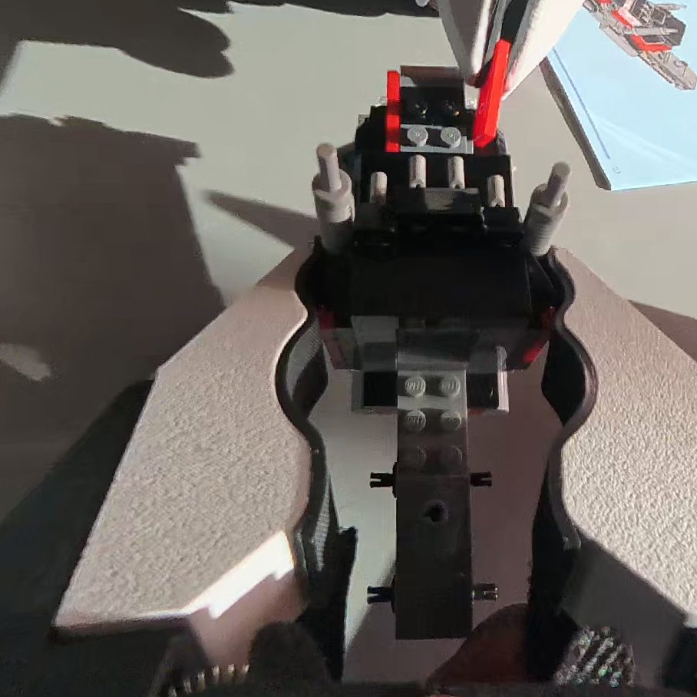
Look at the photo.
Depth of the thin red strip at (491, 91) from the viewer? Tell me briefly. Roughly 139 millimetres from the viewpoint.
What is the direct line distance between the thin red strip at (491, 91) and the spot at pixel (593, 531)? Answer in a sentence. It comes to 109 millimetres.
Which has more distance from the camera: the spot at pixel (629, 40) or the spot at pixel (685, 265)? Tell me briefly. Probably the spot at pixel (629, 40).
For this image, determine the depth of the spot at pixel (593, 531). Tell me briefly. About 69 millimetres from the camera.
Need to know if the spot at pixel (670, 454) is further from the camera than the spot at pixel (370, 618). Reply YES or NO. NO
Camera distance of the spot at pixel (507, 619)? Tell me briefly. Around 156 millimetres.
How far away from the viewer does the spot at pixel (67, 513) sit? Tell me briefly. Looks like 80 millimetres.
